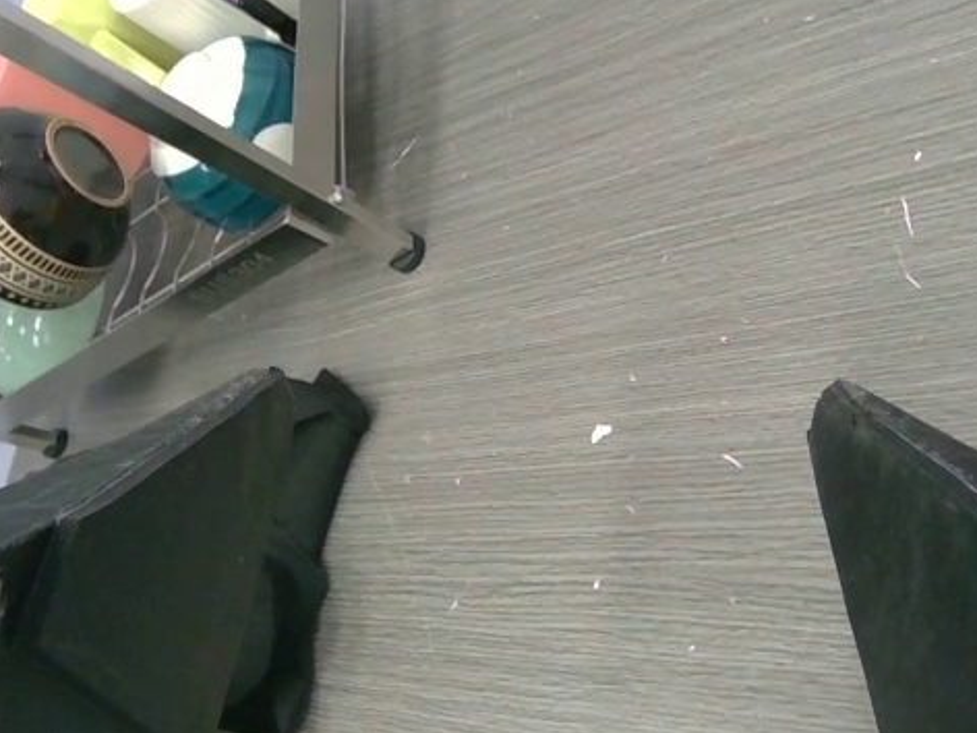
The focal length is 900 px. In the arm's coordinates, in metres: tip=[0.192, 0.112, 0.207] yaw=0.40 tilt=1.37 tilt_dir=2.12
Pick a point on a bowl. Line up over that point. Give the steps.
Bowl: pixel (23, 199)
Where the gripper would land: (920, 558)
Gap right in the picture ≈ -0.338 m
Gap up in the picture ≈ 0.180 m
Picture right, in the arm's axes = (cos(yaw), sin(yaw)) = (cos(0.40), sin(0.40)) = (0.921, 0.389)
Picture up, in the arm's axes = (-sin(yaw), cos(yaw)) = (-0.389, 0.921)
Move = gap right × picture right + gap up × picture up = -0.338 × (0.921, 0.389) + 0.180 × (-0.389, 0.921) = (-0.381, 0.034) m
Goal = tip + move = (0.192, 0.112) + (-0.381, 0.034) = (-0.189, 0.146) m
Length of the move = √((-0.381)² + 0.034²) = 0.383 m
Already lined up (within 0.02 m)? 0.383 ≥ 0.02, so no
